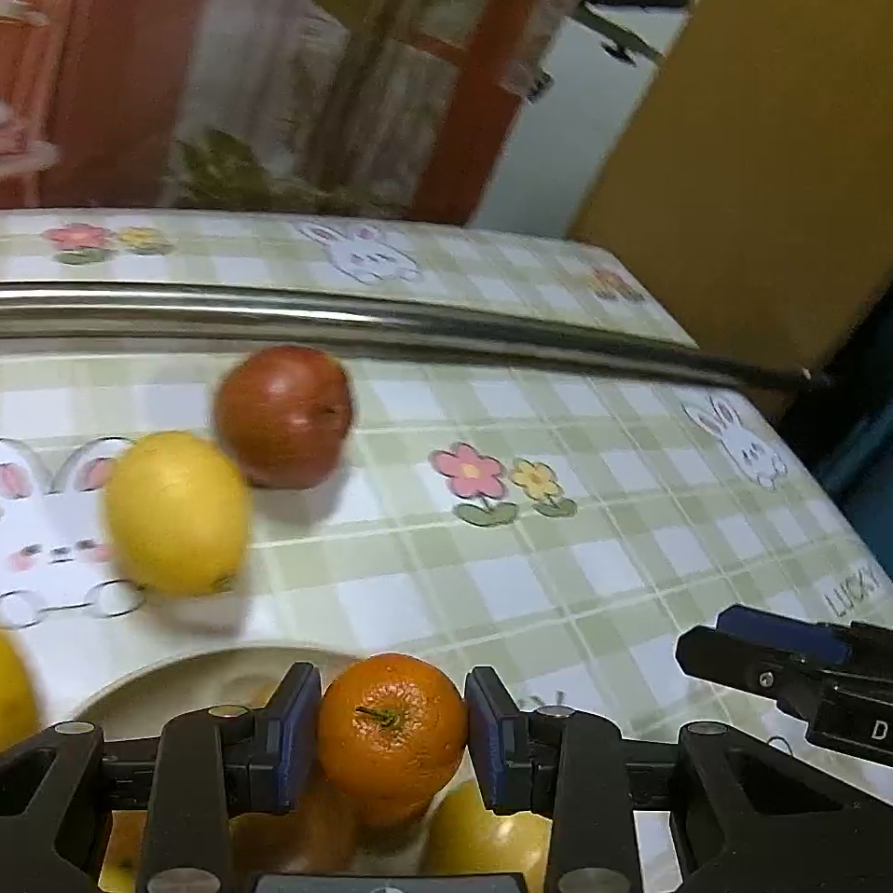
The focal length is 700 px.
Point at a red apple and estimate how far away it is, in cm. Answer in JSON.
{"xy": [284, 411], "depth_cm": 26.5}
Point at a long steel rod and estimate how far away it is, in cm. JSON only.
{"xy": [213, 314], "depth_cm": 33.5}
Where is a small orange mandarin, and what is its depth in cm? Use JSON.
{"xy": [392, 729], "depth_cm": 13.0}
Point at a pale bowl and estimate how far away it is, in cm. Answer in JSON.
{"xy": [176, 677], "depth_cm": 20.5}
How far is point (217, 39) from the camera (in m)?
0.504
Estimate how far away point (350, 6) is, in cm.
52.7
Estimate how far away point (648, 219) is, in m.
0.640
